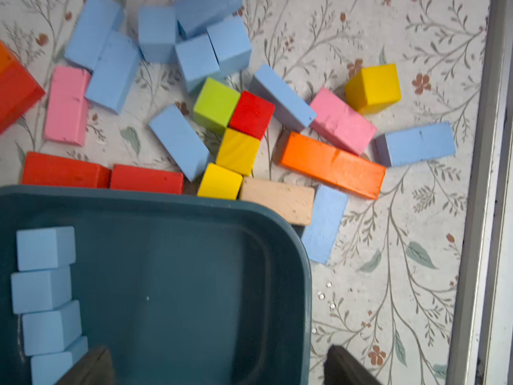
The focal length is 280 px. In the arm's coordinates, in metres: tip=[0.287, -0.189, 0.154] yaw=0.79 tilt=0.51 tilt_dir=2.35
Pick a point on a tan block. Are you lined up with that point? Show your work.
Tan block: at (288, 199)
Spot straight below the gripper: (223, 274)
Error right in the picture ≈ 0.050 m
Error up in the picture ≈ 0.058 m
Picture right, in the arm's axes = (cos(yaw), sin(yaw)) = (cos(0.79), sin(0.79)) = (0.704, 0.710)
Picture up, in the arm's axes = (-sin(yaw), cos(yaw)) = (-0.710, 0.704)
Move = error right · picture right + error up · picture up = 0.050 · (0.704, 0.710) + 0.058 · (-0.710, 0.704) = (-0.006, 0.076) m
Goal = tip + move = (0.287, -0.189) + (-0.006, 0.076) = (0.281, -0.113) m
Distance to move = √((-0.006)² + 0.076²) = 0.076 m
Lined up (within 0.02 m)? 0.076 ≥ 0.02, so no
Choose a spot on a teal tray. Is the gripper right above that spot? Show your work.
Teal tray: at (192, 275)
Spot straight below the gripper: (223, 274)
Error right in the picture ≈ -0.027 m
Error up in the picture ≈ -0.001 m
Picture right, in the arm's axes = (cos(yaw), sin(yaw)) = (cos(0.79), sin(0.79)) = (0.704, 0.710)
Picture up, in the arm's axes = (-sin(yaw), cos(yaw)) = (-0.710, 0.704)
Move = error right · picture right + error up · picture up = -0.027 · (0.704, 0.710) + (-0.001) · (-0.710, 0.704) = (-0.018, -0.020) m
Goal = tip + move = (0.287, -0.189) + (-0.018, -0.020) = (0.269, -0.209) m
Distance to move = √((-0.018)² + (-0.020)²) = 0.027 m
Lined up (within 0.02 m)? 0.027 ≥ 0.02, so no
